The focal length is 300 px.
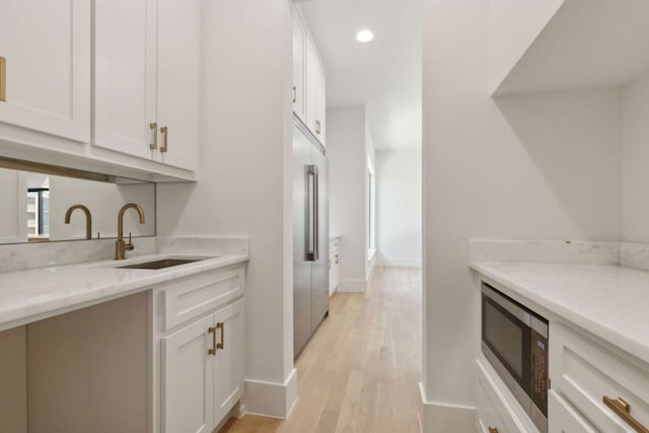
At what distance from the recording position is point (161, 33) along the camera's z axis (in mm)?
1520

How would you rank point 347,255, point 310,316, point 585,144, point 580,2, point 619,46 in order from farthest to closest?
point 347,255
point 310,316
point 585,144
point 619,46
point 580,2

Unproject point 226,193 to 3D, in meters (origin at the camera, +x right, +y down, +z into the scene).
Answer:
(-0.57, -0.14, 1.77)

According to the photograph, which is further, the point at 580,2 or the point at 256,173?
the point at 256,173

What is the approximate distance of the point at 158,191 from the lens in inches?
73.6

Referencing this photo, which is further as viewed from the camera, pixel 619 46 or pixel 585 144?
pixel 585 144

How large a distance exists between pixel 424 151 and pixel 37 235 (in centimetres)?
187

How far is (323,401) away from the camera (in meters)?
1.83

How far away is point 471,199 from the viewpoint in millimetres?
1551

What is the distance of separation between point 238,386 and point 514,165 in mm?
1835

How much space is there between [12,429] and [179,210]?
1.15m

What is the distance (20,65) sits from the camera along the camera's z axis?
955 millimetres

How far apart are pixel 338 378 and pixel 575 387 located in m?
1.61

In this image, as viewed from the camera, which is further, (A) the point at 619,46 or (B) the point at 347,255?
(B) the point at 347,255

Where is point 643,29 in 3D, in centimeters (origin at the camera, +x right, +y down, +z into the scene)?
(105, -62, 100)

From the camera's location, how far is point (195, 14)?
5.77 feet

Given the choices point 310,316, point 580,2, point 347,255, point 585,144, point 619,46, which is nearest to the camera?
point 580,2

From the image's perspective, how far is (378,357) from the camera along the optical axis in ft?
7.98

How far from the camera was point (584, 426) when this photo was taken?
0.68 metres

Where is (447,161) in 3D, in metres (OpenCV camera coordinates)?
(0.64, -0.28, 1.57)

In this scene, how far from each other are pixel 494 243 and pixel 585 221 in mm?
425

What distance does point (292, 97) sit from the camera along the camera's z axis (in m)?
1.93

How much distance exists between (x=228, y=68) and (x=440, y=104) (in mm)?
1222
